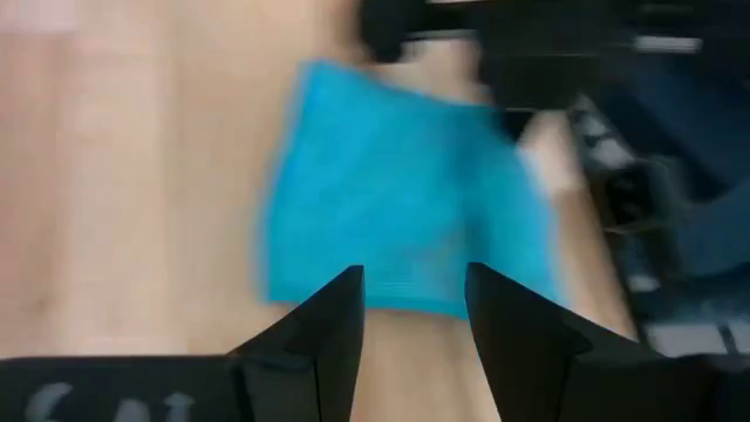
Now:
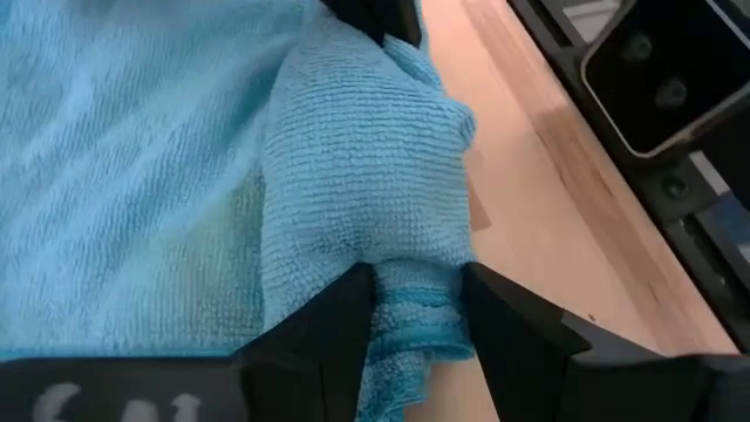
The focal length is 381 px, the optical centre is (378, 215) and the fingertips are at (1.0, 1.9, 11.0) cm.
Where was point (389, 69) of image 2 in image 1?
[523, 178]
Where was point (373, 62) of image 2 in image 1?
[517, 174]
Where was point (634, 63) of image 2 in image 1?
[619, 189]
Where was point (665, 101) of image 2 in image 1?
[627, 208]
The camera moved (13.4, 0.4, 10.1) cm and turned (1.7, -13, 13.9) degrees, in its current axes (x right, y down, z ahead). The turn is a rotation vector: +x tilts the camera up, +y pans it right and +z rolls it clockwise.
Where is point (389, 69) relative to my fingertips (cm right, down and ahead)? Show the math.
In image 1: (523, 178)
Lens distortion: small
Corrected for the turn = (523, 178) rotated by (-1.7, 13, -13.9) degrees = (617, 137)
Parallax in x = 617 - 389 = 228 px
Pixels from centre = 617 - 378 = 239 px
Depth = (focal length × move right - pixels from centre × move ahead) / parallax = (381 × 13.4 - 239 × 10.1) / 228 = (5105.4 - 2413.9) / 228 = 2691.5 / 228 = 11.8 cm
Right of the camera = (x - centre x) × depth / focal length = (389 - 378) × 11.8 / 381 = 0.3 cm
Down from the camera = (y - centre y) × depth / focal length = (69 - 215) × 11.8 / 381 = -4.5 cm
From the fingertips = (right, down, depth) - fingertips = (0.3, -4.5, 11.8) - (1.0, 1.9, 11.0) = (-0.7, -6.4, 0.8) cm
Between the fingers? no
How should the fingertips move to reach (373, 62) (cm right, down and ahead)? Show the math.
In image 1: (517, 174)
Lens distortion: small
Corrected for the turn = (517, 174) rotated by (-1.7, 13, -13.9) degrees = (609, 134)
Parallax in x = 609 - 373 = 236 px
Pixels from centre = 609 - 378 = 231 px
Depth = (focal length × move right - pixels from centre × move ahead) / parallax = (381 × 13.4 - 231 × 10.1) / 236 = (5105.4 - 2333.1) / 236 = 2772.3 / 236 = 11.7 cm
Right of the camera = (x - centre x) × depth / focal length = (373 - 378) × 11.7 / 381 = -0.2 cm
Down from the camera = (y - centre y) × depth / focal length = (62 - 215) × 11.7 / 381 = -4.7 cm
From the fingertips = (right, down, depth) - fingertips = (-0.2, -4.7, 11.7) - (1.0, 1.9, 11.0) = (-1.2, -6.6, 0.7) cm
Between the fingers? no
